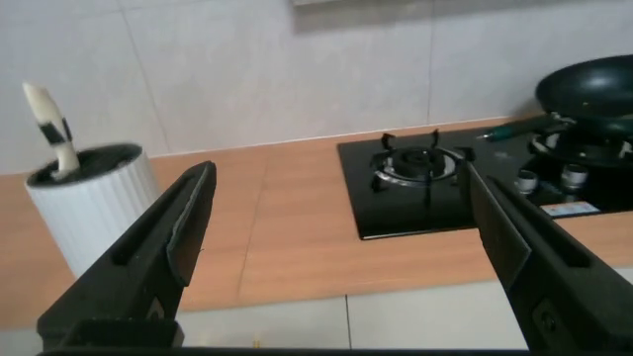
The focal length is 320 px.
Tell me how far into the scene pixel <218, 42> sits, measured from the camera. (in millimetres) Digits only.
853
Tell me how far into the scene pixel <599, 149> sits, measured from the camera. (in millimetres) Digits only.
675
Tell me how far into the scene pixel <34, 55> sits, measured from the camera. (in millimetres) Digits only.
849
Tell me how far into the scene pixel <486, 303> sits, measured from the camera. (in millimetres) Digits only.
531
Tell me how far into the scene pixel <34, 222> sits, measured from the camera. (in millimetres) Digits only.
704
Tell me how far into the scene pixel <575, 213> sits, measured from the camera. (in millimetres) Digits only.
577
